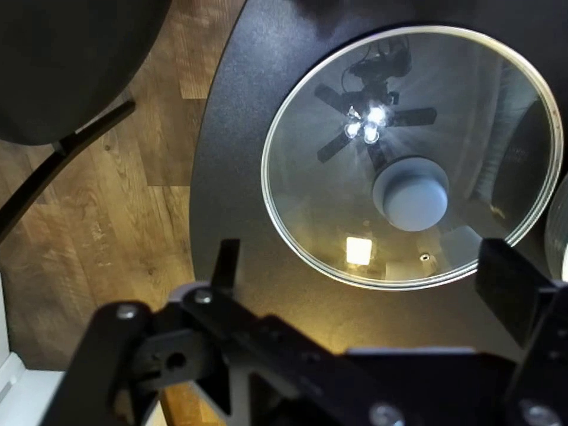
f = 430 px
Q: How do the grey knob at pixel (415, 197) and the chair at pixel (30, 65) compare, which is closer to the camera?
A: grey knob
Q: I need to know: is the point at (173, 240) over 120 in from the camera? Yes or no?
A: no
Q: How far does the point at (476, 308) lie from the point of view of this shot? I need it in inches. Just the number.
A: 18.9
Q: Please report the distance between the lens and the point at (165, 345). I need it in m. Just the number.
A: 0.111
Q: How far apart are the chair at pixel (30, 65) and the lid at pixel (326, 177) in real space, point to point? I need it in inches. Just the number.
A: 20.1
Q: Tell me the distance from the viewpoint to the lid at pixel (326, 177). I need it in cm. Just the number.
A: 41.8
